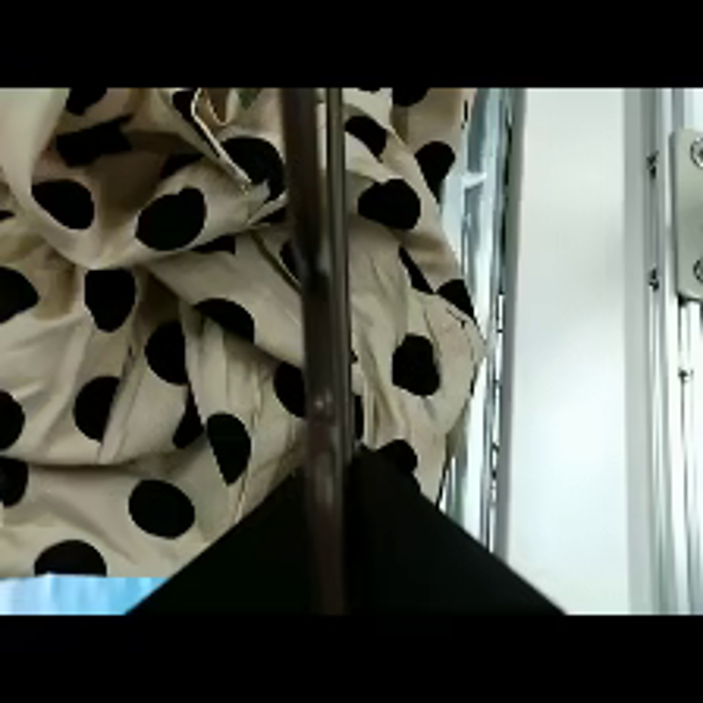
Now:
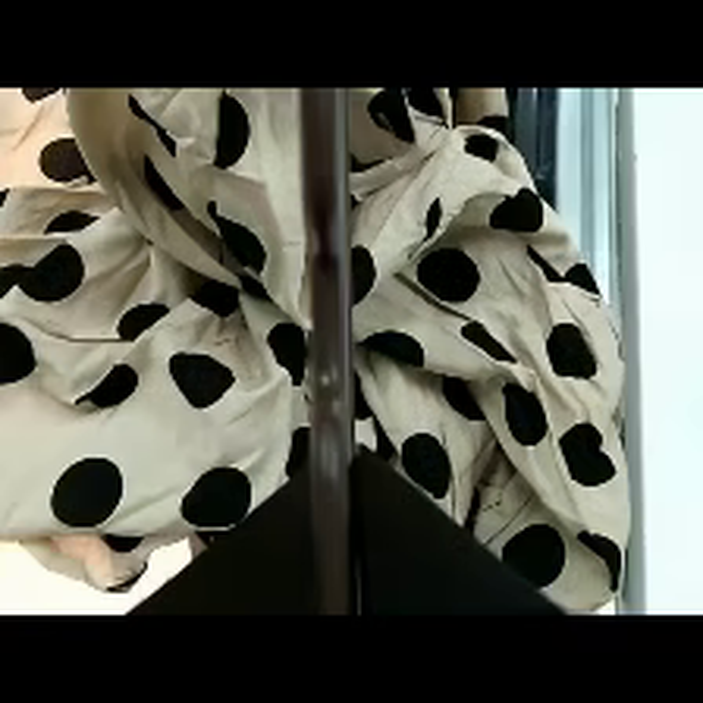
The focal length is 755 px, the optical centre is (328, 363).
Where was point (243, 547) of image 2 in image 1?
on the gripper
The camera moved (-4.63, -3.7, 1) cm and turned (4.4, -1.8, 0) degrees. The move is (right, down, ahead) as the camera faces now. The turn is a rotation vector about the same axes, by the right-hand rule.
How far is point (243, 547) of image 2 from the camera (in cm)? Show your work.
Match in image 1: it moves with the camera, so can't triangulate
Depth by eye ≈ 8.0 cm
